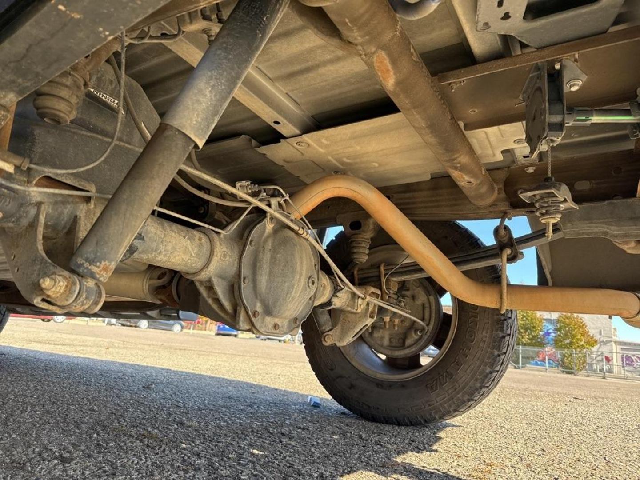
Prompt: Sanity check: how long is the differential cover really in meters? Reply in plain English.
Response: Around 0.30 metres, longest side.

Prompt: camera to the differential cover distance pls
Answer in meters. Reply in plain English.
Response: Depth: 1.47 metres.

